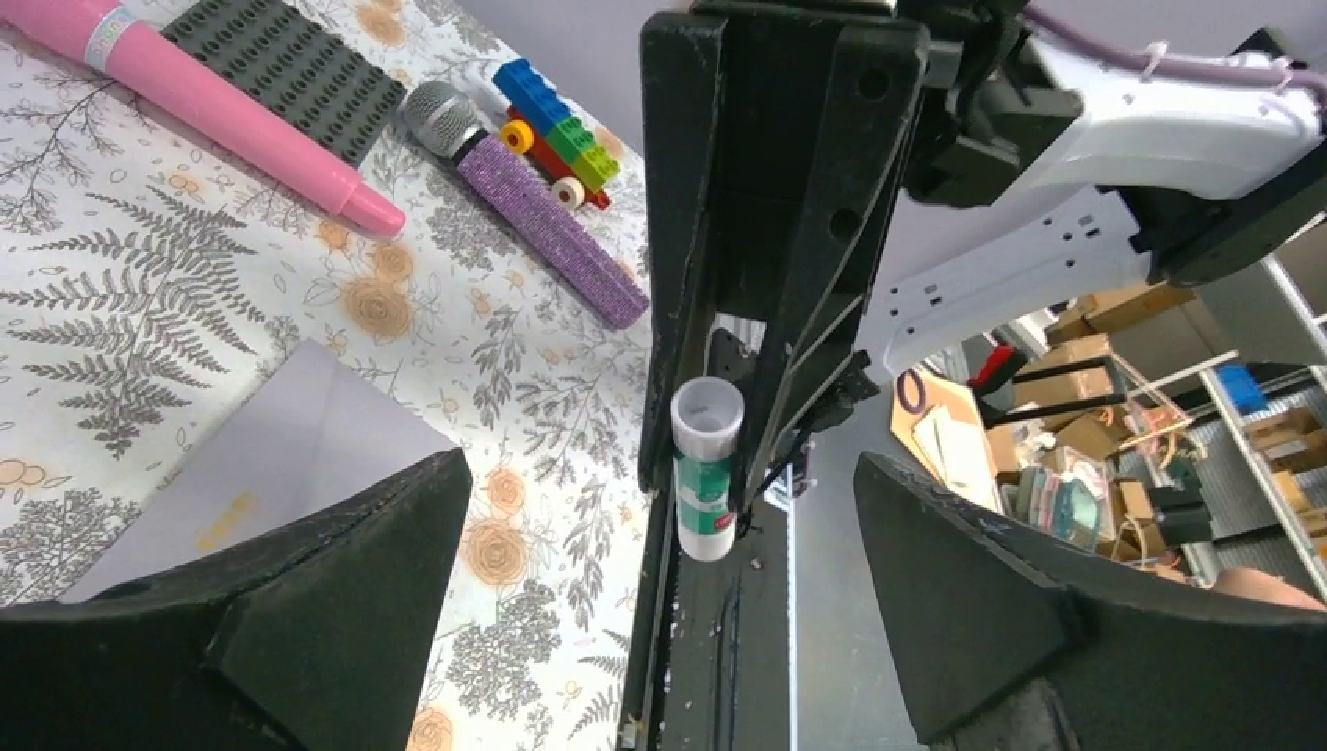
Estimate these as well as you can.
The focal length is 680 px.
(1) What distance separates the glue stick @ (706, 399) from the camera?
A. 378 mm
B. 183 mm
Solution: B.
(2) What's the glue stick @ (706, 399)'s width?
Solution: 16 mm
